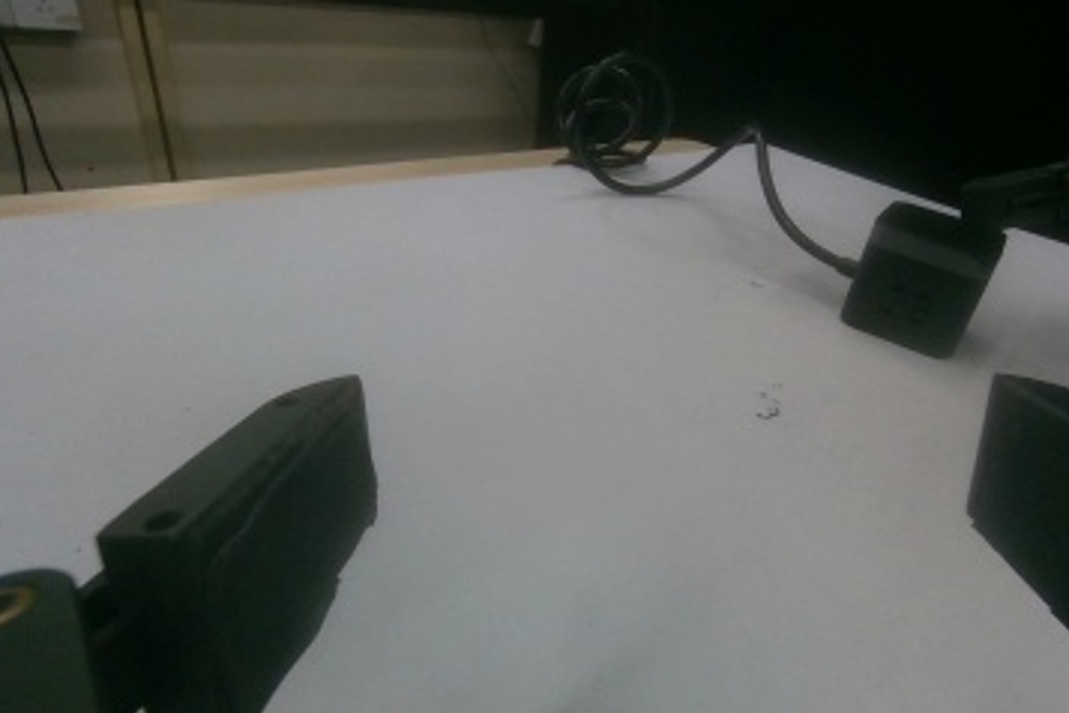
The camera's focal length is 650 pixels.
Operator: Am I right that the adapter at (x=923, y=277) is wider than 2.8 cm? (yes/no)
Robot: yes
